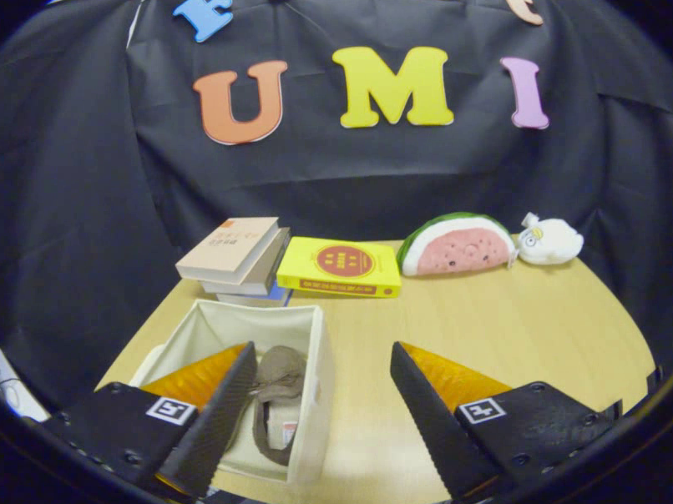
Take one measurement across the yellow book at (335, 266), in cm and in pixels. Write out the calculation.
True size ≈ 25.6 cm
Opposite edges: (281, 261), (398, 272)
Size in the image = √((398 − 281)² + (272 − 261)²) = 118 px
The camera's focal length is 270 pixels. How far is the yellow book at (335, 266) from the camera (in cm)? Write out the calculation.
Depth = focal length × true size / size in the image = 270 × 25.6 / 118 = 58.6 cm
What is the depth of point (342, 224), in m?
0.906
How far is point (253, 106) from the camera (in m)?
0.788
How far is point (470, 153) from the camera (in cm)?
74.9
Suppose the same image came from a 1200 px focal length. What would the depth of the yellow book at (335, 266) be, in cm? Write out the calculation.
Depth = focal length × true size / size in the image = 1200 × 25.6 / 118 = 260.3 cm
